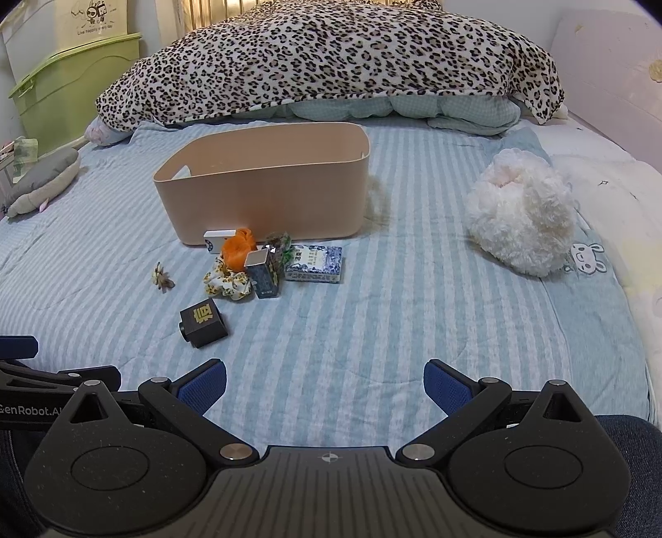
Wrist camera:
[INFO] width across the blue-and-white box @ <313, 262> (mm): 60
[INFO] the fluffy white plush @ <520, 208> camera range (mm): 333
